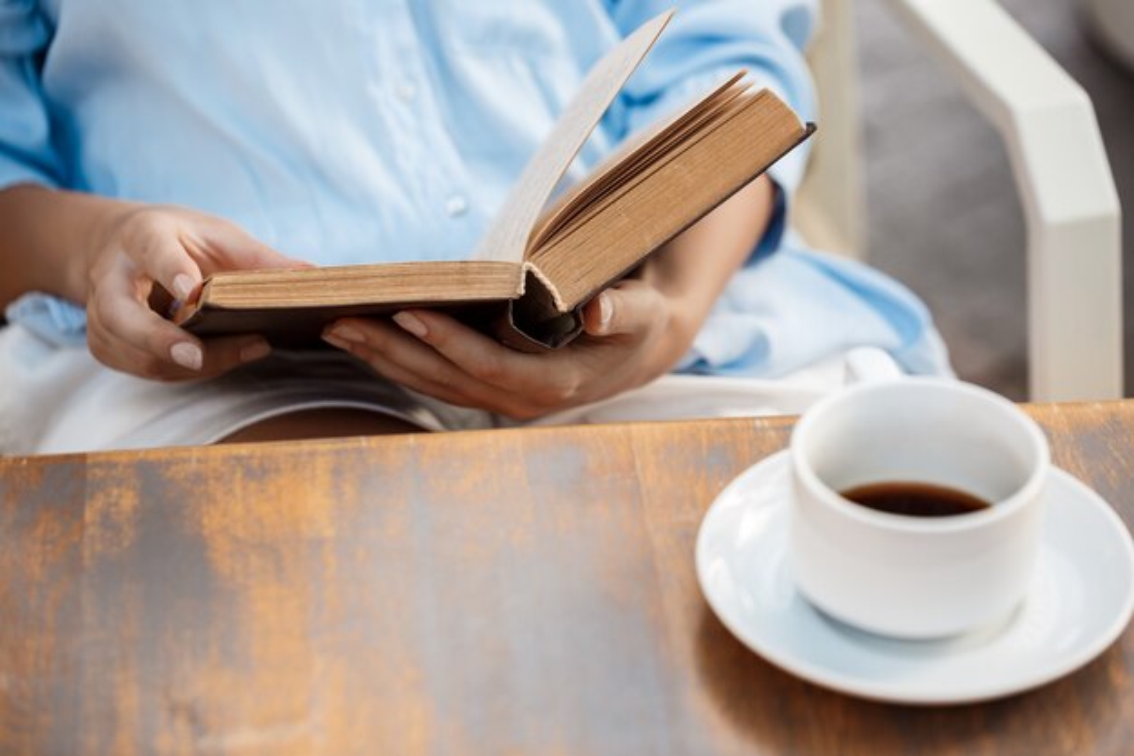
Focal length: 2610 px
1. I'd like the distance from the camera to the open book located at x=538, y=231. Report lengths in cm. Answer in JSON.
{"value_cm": 94.1}
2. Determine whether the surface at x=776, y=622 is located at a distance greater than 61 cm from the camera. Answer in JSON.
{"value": true}
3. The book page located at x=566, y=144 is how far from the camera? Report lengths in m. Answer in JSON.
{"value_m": 0.969}
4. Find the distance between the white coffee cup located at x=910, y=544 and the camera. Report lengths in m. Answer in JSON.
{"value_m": 0.775}
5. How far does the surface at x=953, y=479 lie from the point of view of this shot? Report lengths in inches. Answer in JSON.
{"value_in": 32.4}
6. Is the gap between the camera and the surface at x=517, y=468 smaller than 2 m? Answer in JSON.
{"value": true}
